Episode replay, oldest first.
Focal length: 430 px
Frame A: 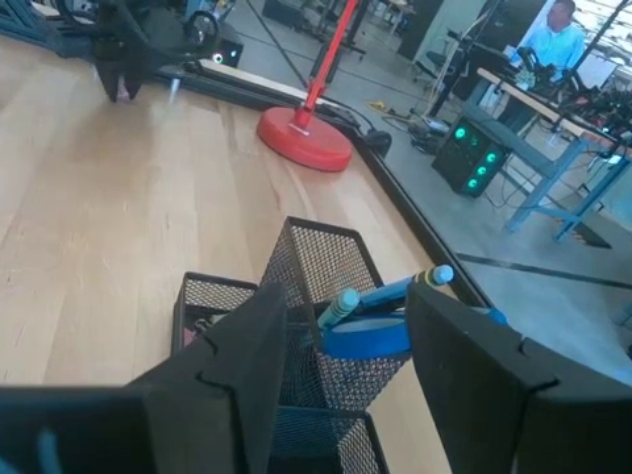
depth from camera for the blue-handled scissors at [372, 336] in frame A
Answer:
0.16 meters
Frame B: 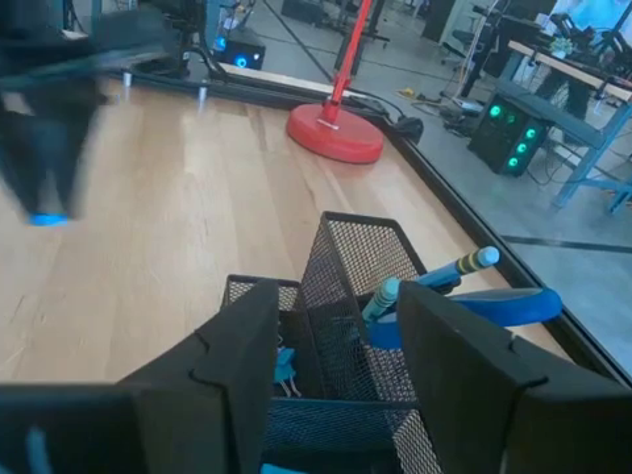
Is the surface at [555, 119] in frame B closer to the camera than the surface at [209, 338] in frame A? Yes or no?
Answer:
No
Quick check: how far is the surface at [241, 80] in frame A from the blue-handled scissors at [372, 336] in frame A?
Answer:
0.68 meters
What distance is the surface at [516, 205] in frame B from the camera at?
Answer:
3.06 meters
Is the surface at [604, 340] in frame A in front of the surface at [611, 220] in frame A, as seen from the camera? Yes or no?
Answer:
Yes
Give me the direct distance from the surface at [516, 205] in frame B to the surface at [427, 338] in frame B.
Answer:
3.29 meters
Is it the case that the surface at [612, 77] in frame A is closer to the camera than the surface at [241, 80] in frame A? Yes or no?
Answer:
No
